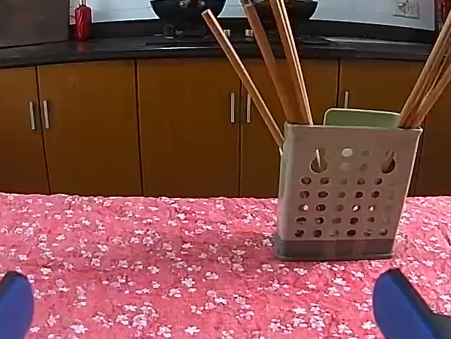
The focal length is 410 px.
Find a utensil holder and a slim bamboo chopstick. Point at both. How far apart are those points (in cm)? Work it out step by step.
Utensil holder: pixel (346, 173), depth ≈ 36.3 cm
Slim bamboo chopstick: pixel (279, 9), depth ≈ 29.1 cm
Offset in the image plane ≈ 14.5 cm
Depth offset = 36.3 − 29.1 = 7.2 cm
Straight-line distance = √(offset in the image plane² + depth offset²) = √(14.5² + 7.2²) = 16.2 cm
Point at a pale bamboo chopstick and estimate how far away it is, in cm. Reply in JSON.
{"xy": [230, 52], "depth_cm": 32.4}
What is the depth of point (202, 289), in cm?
35.6
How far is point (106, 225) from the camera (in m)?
0.465
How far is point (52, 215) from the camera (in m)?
0.483
